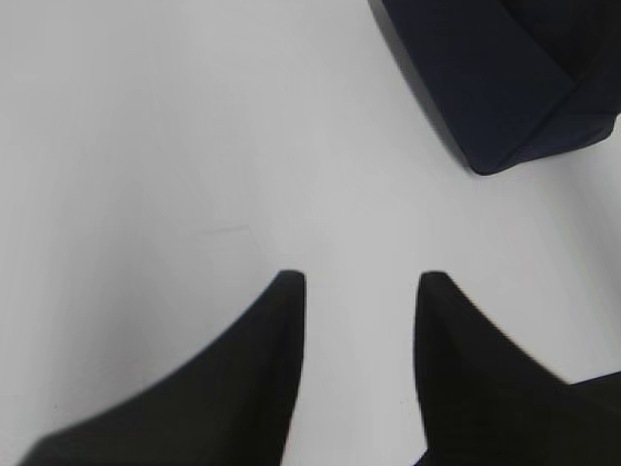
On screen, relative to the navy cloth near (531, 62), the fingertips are lower.
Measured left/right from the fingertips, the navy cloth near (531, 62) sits 11 cm right.
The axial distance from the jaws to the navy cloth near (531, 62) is 26 cm.
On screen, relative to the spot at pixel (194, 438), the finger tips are higher.
